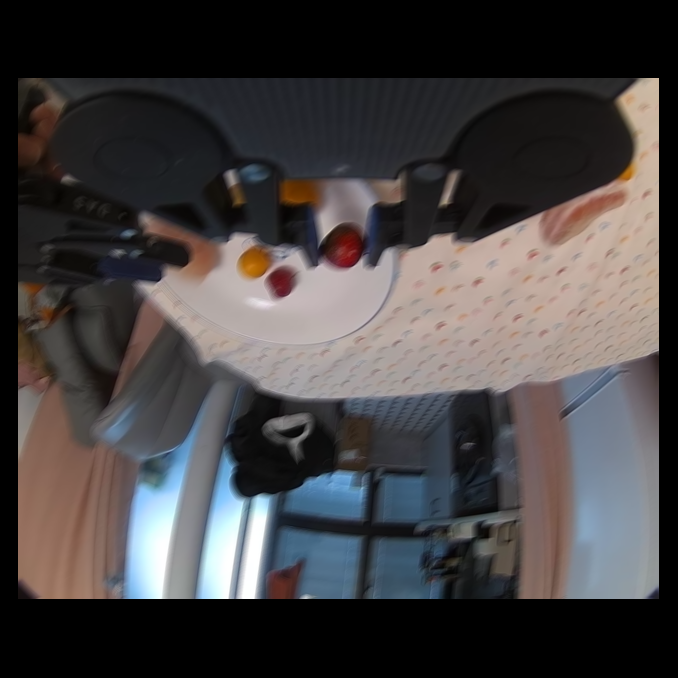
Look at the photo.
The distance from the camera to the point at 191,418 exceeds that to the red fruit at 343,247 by 3.0 ft.
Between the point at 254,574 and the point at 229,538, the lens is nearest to the point at 229,538.
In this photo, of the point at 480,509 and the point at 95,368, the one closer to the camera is the point at 95,368.
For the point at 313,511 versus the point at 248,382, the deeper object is the point at 313,511.
